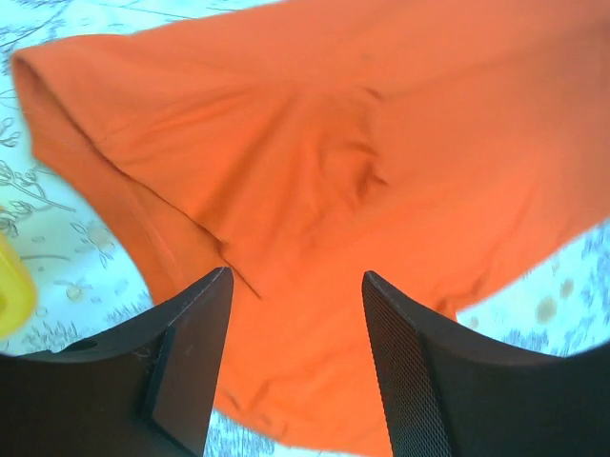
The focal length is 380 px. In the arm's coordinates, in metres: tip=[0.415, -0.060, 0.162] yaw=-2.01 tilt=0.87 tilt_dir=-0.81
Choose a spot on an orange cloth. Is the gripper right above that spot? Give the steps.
Orange cloth: pixel (306, 145)
Spot straight below the gripper: (223, 241)
Offset right in the picture ~ 0.064 m
Offset up in the picture ~ 0.072 m
Picture right, in the arm's axes = (cos(yaw), sin(yaw)) = (cos(-2.01), sin(-2.01)) = (-0.425, -0.905)
Picture up, in the arm's axes = (-sin(yaw), cos(yaw)) = (0.905, -0.425)
Move = offset right * picture right + offset up * picture up = 0.064 * (-0.425, -0.905) + 0.072 * (0.905, -0.425) = (0.038, -0.089) m
Target = tip + move = (0.415, -0.060) + (0.038, -0.089) = (0.453, -0.149) m
Distance to move = sqrt(0.038**2 + (-0.089)**2) = 0.097 m
Lined up (within 0.02 m)? 0.097 >= 0.02, so no
